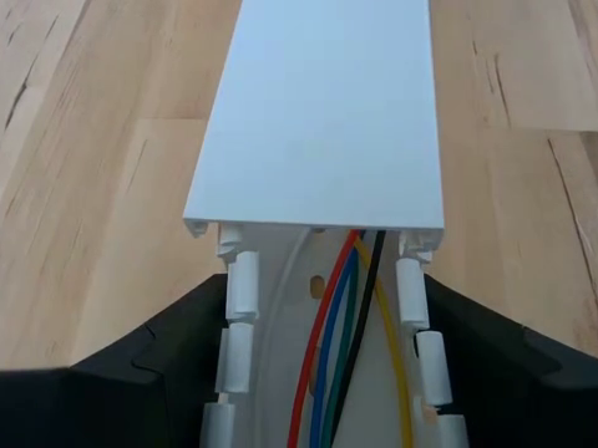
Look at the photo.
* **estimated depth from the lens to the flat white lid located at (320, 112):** 93mm
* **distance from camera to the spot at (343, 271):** 116mm
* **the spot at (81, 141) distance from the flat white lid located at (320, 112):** 92mm
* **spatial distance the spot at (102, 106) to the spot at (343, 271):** 105mm
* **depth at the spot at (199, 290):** 92mm
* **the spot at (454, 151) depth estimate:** 132mm
